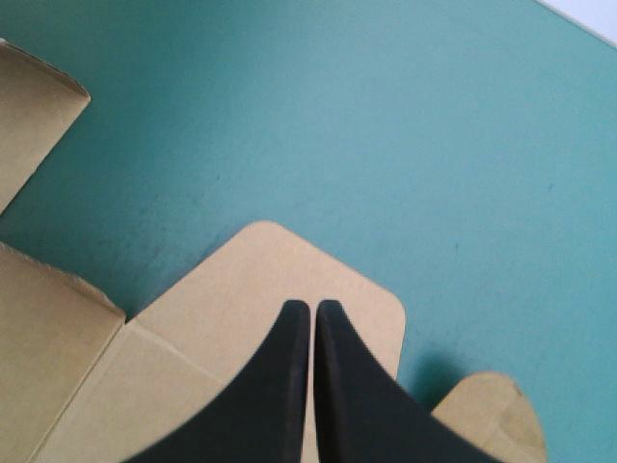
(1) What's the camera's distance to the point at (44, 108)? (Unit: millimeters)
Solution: 301 mm
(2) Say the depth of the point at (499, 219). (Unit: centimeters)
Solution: 34.3 cm
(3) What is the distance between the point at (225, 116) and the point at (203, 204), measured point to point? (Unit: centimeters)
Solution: 6.1 cm
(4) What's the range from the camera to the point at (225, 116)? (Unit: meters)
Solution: 0.321 m
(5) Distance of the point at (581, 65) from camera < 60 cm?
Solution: yes
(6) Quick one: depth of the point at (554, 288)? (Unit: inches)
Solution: 13.4 in
